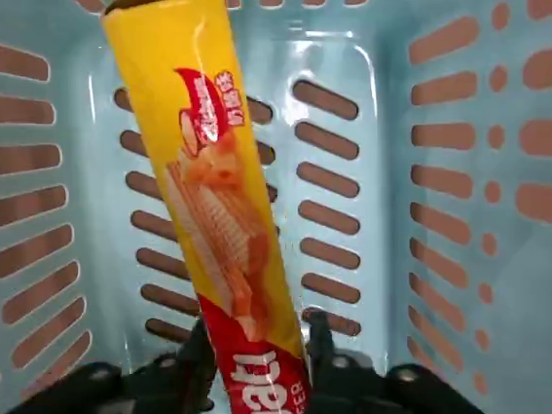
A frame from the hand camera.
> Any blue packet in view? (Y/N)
N
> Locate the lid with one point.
no lid visible
> Give me the depth of the yellow box at column 211, row 183. Measure in inches. Number only.
3.9
> Give the pixel coordinates of the light blue slotted basket.
column 383, row 221
> I'm checking: the spot at column 541, row 99 further than 2 in from the camera? (Y/N)
Y
